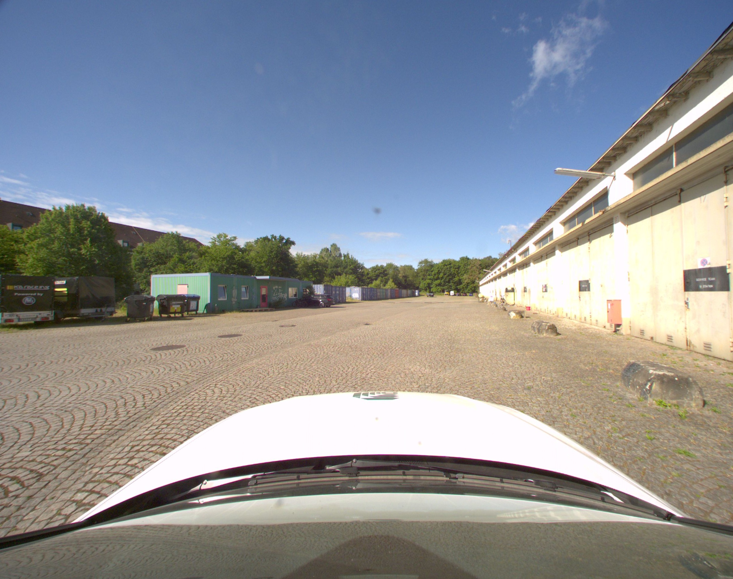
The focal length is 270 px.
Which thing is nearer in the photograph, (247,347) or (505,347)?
(505,347)

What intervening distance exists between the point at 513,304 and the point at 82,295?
3339cm

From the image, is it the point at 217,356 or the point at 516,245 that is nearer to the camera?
the point at 217,356

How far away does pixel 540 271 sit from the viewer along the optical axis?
59.4ft

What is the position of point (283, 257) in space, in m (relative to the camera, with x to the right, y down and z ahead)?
(-19.64, -6.73, 60.87)

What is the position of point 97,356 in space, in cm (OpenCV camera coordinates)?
(-703, 172, 704)

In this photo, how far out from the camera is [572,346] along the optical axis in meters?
6.95

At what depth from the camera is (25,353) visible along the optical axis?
7.52 meters

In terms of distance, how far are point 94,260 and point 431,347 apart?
161 ft

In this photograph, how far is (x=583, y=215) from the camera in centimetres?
1154

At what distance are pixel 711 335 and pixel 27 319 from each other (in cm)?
2300

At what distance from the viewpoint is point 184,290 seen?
21.0 meters

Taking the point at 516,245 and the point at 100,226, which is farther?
the point at 100,226

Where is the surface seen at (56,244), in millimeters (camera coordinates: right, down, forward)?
(-34955, -4705, 30454)

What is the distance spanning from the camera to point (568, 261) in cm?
1312

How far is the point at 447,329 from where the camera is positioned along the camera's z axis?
36.3ft

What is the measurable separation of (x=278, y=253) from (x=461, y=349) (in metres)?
58.2

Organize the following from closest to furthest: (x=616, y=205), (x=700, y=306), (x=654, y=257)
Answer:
(x=700, y=306) → (x=654, y=257) → (x=616, y=205)

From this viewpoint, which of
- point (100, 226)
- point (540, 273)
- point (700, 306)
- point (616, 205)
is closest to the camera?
point (700, 306)

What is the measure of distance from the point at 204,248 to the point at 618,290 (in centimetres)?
8394

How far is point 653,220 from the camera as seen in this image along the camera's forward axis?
281 inches

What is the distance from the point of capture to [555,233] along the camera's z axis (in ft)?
47.4

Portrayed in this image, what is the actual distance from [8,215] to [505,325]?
84830 millimetres
